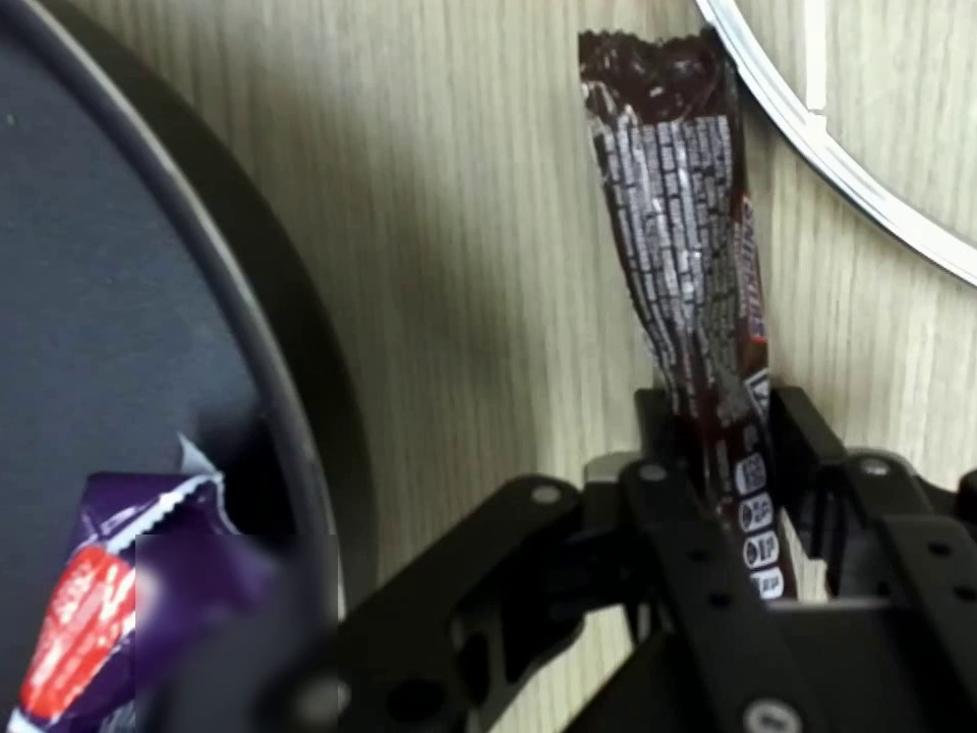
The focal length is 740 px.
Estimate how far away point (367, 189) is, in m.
0.173
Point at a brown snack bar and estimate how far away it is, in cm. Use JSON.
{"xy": [682, 255], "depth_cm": 14.1}
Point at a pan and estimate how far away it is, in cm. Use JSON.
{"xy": [82, 285], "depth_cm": 17.9}
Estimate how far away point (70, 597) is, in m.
0.156
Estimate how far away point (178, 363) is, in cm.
18.1
